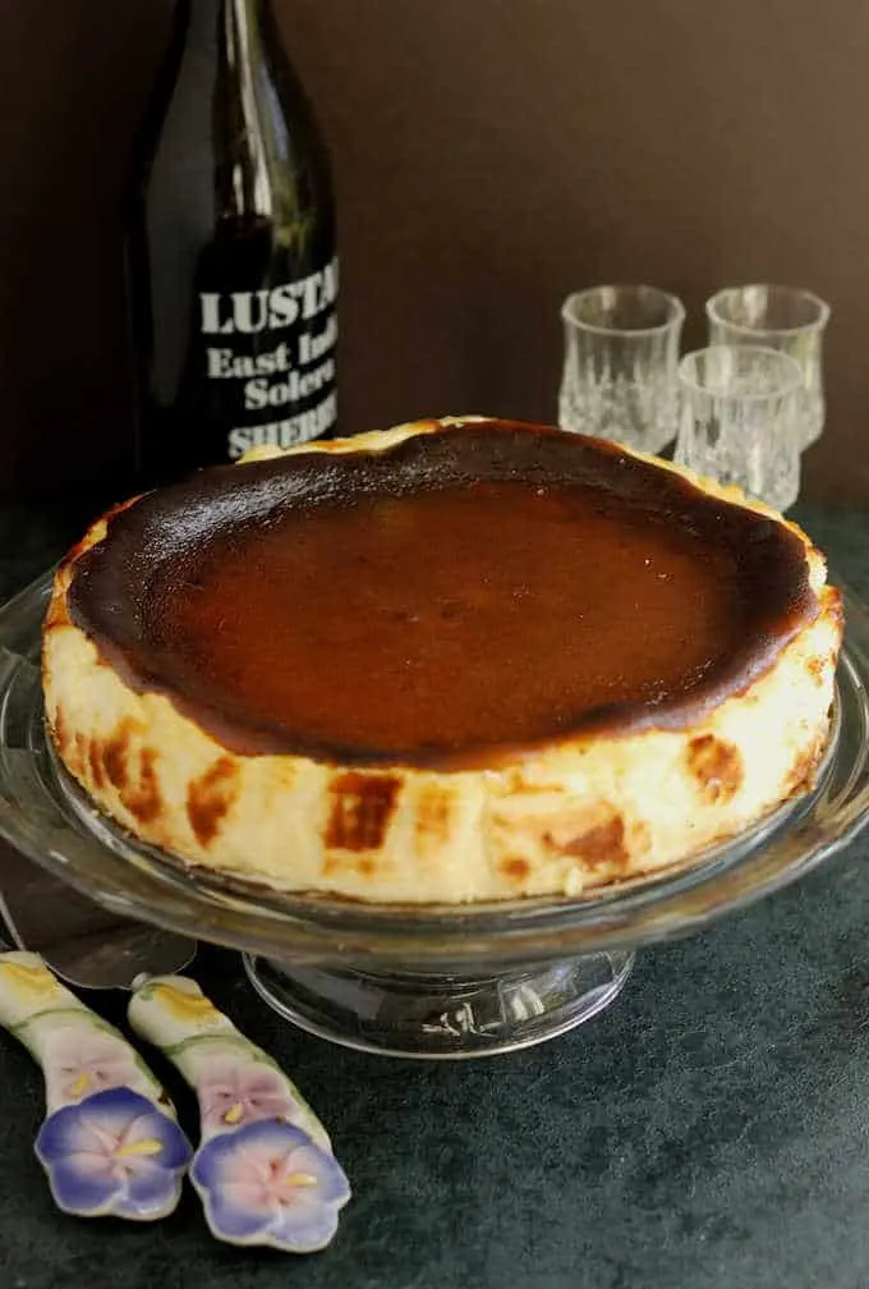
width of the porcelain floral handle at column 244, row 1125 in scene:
3.6 centimetres
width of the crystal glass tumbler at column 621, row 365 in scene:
4.3 centimetres
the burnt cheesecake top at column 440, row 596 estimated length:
22.6 centimetres
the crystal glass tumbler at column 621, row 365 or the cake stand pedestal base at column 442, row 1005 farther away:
the crystal glass tumbler
